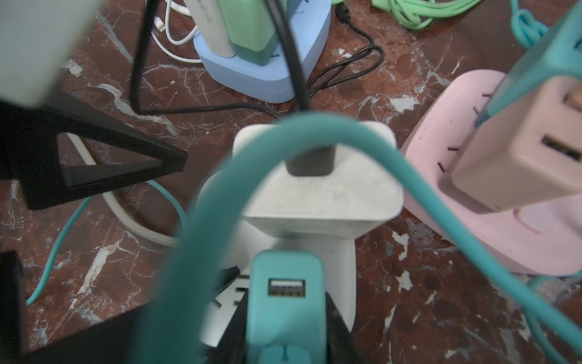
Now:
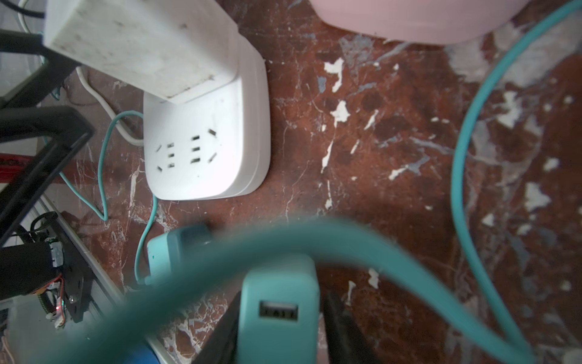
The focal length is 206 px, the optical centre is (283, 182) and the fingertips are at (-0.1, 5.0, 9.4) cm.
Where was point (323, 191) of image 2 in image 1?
[384, 351]
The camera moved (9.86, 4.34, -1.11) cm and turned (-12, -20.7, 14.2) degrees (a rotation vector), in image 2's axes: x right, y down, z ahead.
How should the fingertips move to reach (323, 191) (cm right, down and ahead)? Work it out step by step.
In image 1: (384, 351)
Lens distortion: small
With the camera's turn undone = (384, 351) rotated by (12, 20.7, -14.2) degrees = (520, 286)
Parallax in x = 520 - 323 = 197 px
Pixels from centre = 520 - 283 = 237 px
Depth = (focal length * move right - pixels from centre * move ahead) / parallax = (206 * 9.86 - 237 * (-1.11)) / 197 = (2031.16 - (-263.07)) / 197 = 2294.23 / 197 = 11.6 cm
Right of the camera = (x - centre x) * depth / focal length = (323 - 283) * 11.6 / 206 = 2.3 cm
Down from the camera = (y - centre y) * depth / focal length = (191 - 182) * 11.6 / 206 = 0.5 cm
Offset = (right, down, depth) - fingertips = (2.3, 0.5, 11.6) - (-0.1, 5.0, 9.4) = (2.4, -4.5, 2.2) cm
If I closed now, would that point be between the fingertips? no
